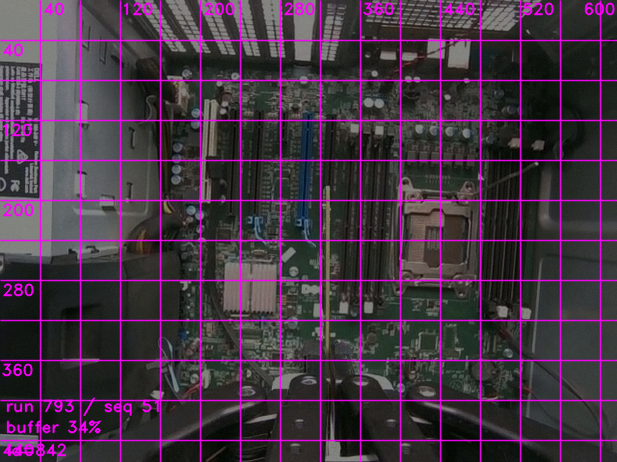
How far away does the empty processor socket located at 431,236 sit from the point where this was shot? 13.0 in
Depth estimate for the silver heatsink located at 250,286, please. 12.8 in
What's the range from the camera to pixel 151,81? 10.3 in
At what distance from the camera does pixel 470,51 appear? 12.4 in
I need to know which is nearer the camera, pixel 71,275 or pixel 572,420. pixel 71,275
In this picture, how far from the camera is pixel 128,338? 8.6 in
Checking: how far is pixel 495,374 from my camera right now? 13.2 in
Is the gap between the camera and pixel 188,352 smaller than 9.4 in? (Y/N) N
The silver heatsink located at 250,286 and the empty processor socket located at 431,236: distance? 6.4 in
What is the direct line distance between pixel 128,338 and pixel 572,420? 12.6 in
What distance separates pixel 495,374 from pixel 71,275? 13.3 in
